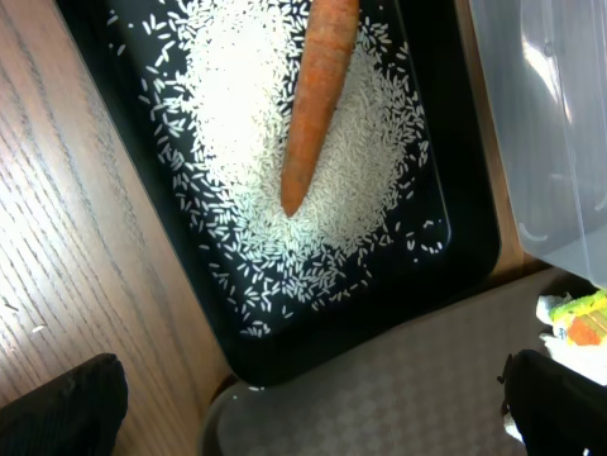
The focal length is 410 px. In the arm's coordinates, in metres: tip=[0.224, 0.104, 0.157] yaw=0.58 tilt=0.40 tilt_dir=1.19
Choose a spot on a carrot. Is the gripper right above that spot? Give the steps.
Carrot: at (330, 33)
Spot straight below the gripper: (222, 223)
Offset right in the picture ~ 0.055 m
Offset up in the picture ~ 0.105 m
Picture right, in the arm's axes = (cos(yaw), sin(yaw)) = (cos(0.58), sin(0.58)) = (0.836, 0.548)
Picture up, in the arm's axes = (-sin(yaw), cos(yaw)) = (-0.548, 0.836)
Move = offset right * picture right + offset up * picture up = 0.055 * (0.836, 0.548) + 0.105 * (-0.548, 0.836) = (-0.012, 0.118) m
Target = tip + move = (0.224, 0.104) + (-0.012, 0.118) = (0.212, 0.222) m
Length of the move = sqrt((-0.012)**2 + 0.118**2) = 0.119 m
Lined up (within 0.02 m)? 0.119 >= 0.02, so no
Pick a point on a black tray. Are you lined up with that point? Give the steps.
Black tray: at (420, 283)
Spot straight below the gripper: (222, 223)
Offset right in the picture ~ 0.136 m
Offset up in the picture ~ -0.050 m
Picture right, in the arm's axes = (cos(yaw), sin(yaw)) = (cos(0.58), sin(0.58)) = (0.836, 0.548)
Picture up, in the arm's axes = (-sin(yaw), cos(yaw)) = (-0.548, 0.836)
Move = offset right * picture right + offset up * picture up = 0.136 * (0.836, 0.548) + (-0.050) * (-0.548, 0.836) = (0.141, 0.033) m
Target = tip + move = (0.224, 0.104) + (0.141, 0.033) = (0.365, 0.137) m
Length of the move = sqrt(0.141**2 + 0.033**2) = 0.145 m
Lined up (within 0.02 m)? 0.145 >= 0.02, so no
